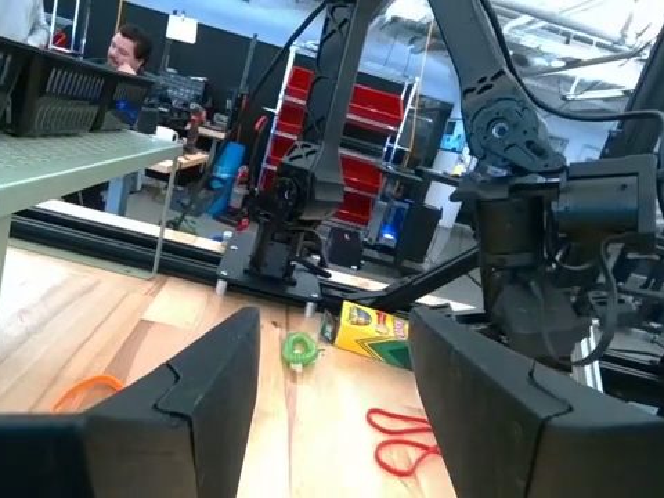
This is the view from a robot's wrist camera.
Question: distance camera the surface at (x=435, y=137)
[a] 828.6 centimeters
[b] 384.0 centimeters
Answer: b

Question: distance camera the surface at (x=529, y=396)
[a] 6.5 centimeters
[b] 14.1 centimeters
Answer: a

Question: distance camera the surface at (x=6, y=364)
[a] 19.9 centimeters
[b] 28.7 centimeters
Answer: b

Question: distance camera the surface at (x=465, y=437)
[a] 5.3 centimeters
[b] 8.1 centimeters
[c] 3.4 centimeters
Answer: b

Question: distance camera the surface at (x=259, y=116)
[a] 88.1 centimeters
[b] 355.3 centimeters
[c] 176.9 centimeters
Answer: b

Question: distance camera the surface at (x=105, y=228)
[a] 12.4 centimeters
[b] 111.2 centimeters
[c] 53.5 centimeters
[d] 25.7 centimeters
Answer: c

